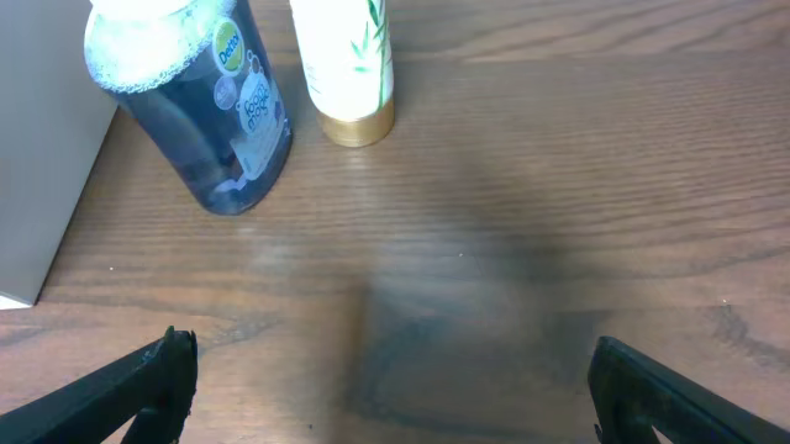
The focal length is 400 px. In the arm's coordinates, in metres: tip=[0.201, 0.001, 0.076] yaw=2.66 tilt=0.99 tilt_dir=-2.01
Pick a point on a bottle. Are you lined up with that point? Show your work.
Bottle: pixel (177, 61)
Spot straight below the gripper: (405, 412)
Error right in the picture ~ -0.081 m
Error up in the picture ~ 0.110 m
Picture right, in the arm's axes = (cos(yaw), sin(yaw)) = (cos(2.66), sin(2.66)) = (-0.886, 0.463)
Picture up, in the arm's axes = (-sin(yaw), cos(yaw)) = (-0.463, -0.886)
Move = error right * picture right + error up * picture up = -0.081 * (-0.886, 0.463) + 0.110 * (-0.463, -0.886) = (0.021, -0.135) m
Target = tip + move = (0.201, 0.001) + (0.021, -0.135) = (0.222, -0.134) m
Distance to move = sqrt(0.021**2 + (-0.135)**2) = 0.137 m
Lined up (within 0.02 m)? 0.137 >= 0.02, so no
